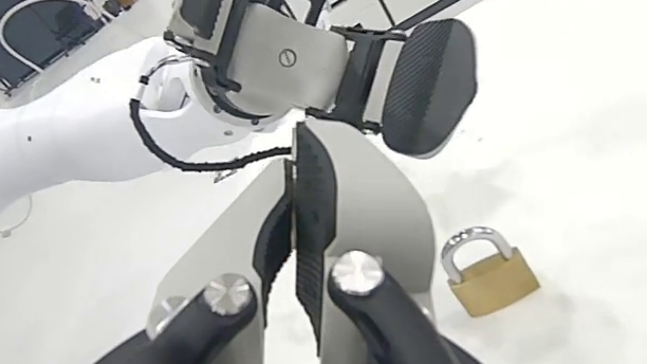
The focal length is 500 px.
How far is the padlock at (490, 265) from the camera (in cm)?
27.9
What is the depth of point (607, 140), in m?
0.334
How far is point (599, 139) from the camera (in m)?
0.337
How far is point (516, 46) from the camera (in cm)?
47.5
